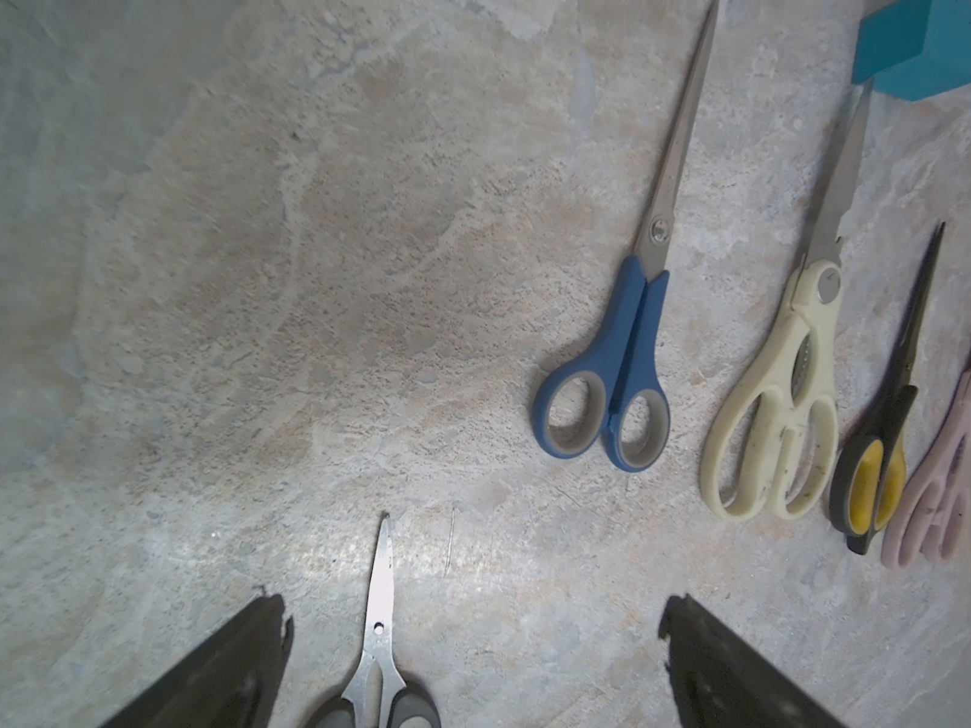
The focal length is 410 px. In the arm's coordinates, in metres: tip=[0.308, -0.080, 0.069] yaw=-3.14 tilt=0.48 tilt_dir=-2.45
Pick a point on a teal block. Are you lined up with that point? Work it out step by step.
Teal block: pixel (923, 41)
Spot straight below the gripper: (419, 501)
Gap right in the picture ≈ 0.202 m
Gap up in the picture ≈ 0.163 m
Picture right, in the arm's axes = (cos(yaw), sin(yaw)) = (cos(-3.14), sin(-3.14)) = (-1.000, -0.002)
Picture up, in the arm's axes = (-sin(yaw), cos(yaw)) = (0.002, -1.000)
Move = gap right × picture right + gap up × picture up = 0.202 × (-1.000, -0.002) + 0.163 × (0.002, -1.000) = (-0.202, -0.163) m
Target = tip + move = (0.308, -0.080) + (-0.202, -0.163) = (0.106, -0.243) m
Length of the move = √((-0.202)² + (-0.163)²) = 0.260 m
Lined up (within 0.02 m)? 0.260 ≥ 0.02, so no
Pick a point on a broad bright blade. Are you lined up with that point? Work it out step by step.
Broad bright blade: pixel (842, 183)
Spot straight below the gripper: (419, 501)
Gap right in the picture ≈ 0.196 m
Gap up in the picture ≈ 0.117 m
Picture right, in the arm's axes = (cos(yaw), sin(yaw)) = (cos(-3.14), sin(-3.14)) = (-1.000, -0.002)
Picture up, in the arm's axes = (-sin(yaw), cos(yaw)) = (0.002, -1.000)
Move = gap right × picture right + gap up × picture up = 0.196 × (-1.000, -0.002) + 0.117 × (0.002, -1.000) = (-0.196, -0.117) m
Target = tip + move = (0.308, -0.080) + (-0.196, -0.117) = (0.112, -0.197) m
Length of the move = √((-0.196)² + (-0.117)²) = 0.228 m
Lined up (within 0.02 m)? 0.228 ≥ 0.02, so no
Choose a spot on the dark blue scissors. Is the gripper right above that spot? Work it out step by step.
Dark blue scissors: pixel (616, 362)
Spot straight below the gripper: (419, 501)
Gap right in the picture ≈ 0.076 m
Gap up in the picture ≈ 0.046 m
Picture right, in the arm's axes = (cos(yaw), sin(yaw)) = (cos(-3.14), sin(-3.14)) = (-1.000, -0.002)
Picture up, in the arm's axes = (-sin(yaw), cos(yaw)) = (0.002, -1.000)
Move = gap right × picture right + gap up × picture up = 0.076 × (-1.000, -0.002) + 0.046 × (0.002, -1.000) = (-0.076, -0.046) m
Target = tip + move = (0.308, -0.080) + (-0.076, -0.046) = (0.232, -0.126) m
Length of the move = √((-0.076)² + (-0.046)²) = 0.089 m
Lined up (within 0.02 m)? 0.089 ≥ 0.02, so no
